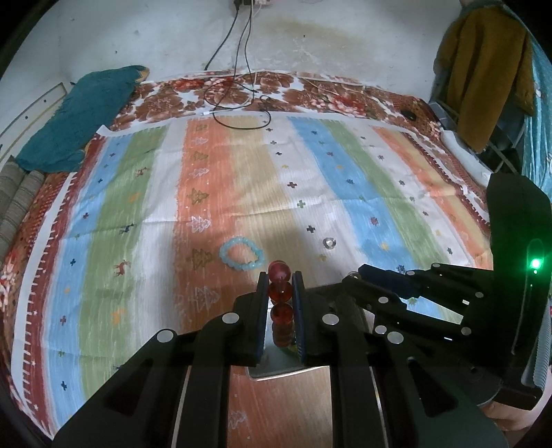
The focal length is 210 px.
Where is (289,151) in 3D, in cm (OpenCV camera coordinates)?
(2.5, -18.6, 50.0)

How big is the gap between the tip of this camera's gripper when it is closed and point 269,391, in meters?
0.178

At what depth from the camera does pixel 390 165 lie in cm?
54.8

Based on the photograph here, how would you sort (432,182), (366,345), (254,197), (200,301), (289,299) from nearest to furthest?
(366,345) < (289,299) < (200,301) < (254,197) < (432,182)

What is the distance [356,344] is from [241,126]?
603mm

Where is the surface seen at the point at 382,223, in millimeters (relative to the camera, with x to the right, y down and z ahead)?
(208, -8, 396)

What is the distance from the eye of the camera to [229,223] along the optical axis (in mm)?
350

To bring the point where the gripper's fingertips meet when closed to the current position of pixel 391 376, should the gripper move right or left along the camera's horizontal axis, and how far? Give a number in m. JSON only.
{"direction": "right", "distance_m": 0.036}

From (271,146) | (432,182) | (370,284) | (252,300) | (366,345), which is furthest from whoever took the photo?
(432,182)

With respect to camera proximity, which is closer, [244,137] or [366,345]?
[366,345]

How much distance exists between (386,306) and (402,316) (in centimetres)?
1.7

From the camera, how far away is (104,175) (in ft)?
1.244

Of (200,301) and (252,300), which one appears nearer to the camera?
(252,300)

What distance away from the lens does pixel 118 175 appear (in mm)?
383

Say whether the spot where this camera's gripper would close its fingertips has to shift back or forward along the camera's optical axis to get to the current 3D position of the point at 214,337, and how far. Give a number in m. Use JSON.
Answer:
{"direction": "back", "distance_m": 0.065}

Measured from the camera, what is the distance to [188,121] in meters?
0.543

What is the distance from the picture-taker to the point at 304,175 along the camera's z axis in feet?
1.479

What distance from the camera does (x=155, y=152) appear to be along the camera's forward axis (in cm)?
44.0

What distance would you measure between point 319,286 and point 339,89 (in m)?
0.911

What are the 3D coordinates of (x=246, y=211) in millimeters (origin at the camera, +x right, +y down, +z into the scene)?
(-58, -28, 371)

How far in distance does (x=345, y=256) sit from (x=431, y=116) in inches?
43.85

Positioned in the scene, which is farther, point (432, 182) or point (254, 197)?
point (432, 182)

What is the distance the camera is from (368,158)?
551mm

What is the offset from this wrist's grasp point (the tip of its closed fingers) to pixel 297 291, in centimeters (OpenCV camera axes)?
(0.9, -0.4, -3.2)

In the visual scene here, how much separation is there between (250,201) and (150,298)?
0.788 feet

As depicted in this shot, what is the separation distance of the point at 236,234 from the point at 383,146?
0.580 m

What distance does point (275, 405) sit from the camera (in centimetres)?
18.8
